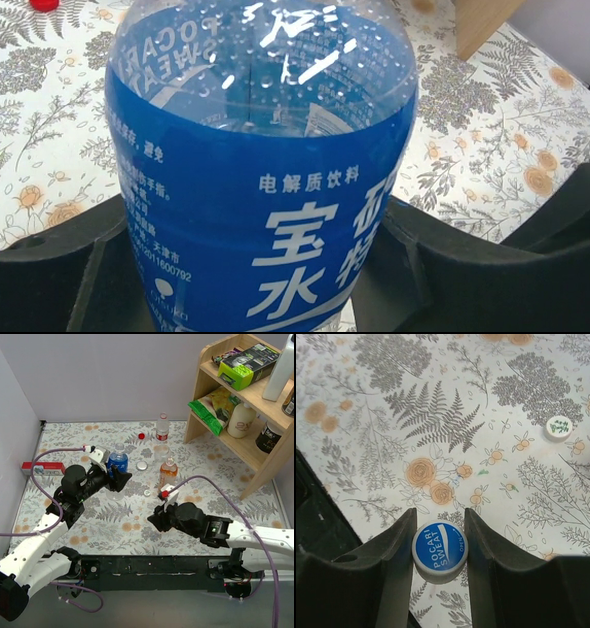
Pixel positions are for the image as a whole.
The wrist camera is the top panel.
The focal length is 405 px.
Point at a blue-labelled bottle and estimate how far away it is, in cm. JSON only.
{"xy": [263, 107], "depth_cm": 6.0}
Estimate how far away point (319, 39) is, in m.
0.065
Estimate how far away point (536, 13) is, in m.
0.665
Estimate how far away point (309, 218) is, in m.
0.064
